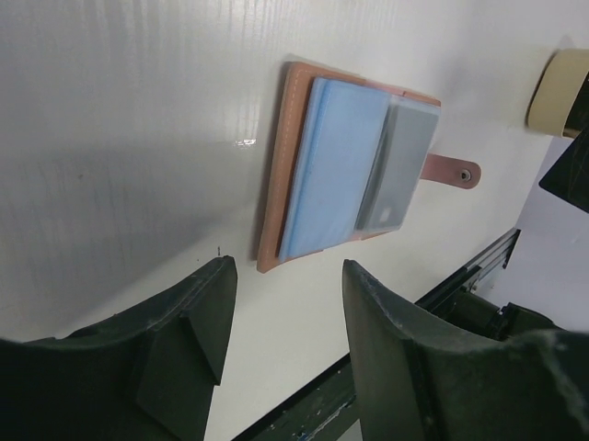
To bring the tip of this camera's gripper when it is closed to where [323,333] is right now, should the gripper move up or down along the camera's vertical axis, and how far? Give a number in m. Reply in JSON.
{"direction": "down", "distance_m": 0.071}

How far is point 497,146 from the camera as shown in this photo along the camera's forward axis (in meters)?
0.416

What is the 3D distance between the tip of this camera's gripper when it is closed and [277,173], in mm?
44

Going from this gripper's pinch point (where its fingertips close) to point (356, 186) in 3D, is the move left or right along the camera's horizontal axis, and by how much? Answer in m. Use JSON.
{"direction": "right", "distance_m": 0.040}

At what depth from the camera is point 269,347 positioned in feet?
0.778

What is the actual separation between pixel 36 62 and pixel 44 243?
0.054 meters

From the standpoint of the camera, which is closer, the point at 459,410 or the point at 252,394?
the point at 459,410

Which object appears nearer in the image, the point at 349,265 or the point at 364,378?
the point at 364,378

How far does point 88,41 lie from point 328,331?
0.816 ft

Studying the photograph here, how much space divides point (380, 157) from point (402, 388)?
18.4 cm

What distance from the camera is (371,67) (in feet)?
0.647

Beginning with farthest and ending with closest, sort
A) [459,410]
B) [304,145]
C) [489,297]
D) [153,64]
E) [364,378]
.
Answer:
1. [489,297]
2. [304,145]
3. [153,64]
4. [364,378]
5. [459,410]

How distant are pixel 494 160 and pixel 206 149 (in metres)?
0.397

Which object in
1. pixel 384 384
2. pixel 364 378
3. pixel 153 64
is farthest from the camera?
pixel 153 64

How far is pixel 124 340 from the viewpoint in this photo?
6.3 cm

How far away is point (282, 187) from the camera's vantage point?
17.5 cm

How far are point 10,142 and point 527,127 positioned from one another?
54.8cm

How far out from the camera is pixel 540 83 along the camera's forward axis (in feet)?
1.424

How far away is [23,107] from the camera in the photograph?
0.098m

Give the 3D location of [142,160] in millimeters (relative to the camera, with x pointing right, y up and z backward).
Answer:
(-55, 23, -127)

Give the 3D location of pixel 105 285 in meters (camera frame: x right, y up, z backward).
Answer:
(-0.073, -0.023, -0.136)

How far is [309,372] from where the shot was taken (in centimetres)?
29.8

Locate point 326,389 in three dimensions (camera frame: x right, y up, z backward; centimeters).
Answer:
(2.6, -15.6, -33.8)

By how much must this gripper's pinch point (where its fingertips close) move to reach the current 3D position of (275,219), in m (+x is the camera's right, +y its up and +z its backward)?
(-0.007, 0.019, -0.031)

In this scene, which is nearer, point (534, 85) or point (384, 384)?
point (384, 384)

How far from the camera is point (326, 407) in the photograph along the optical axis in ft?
1.176

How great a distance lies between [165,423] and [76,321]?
0.259ft
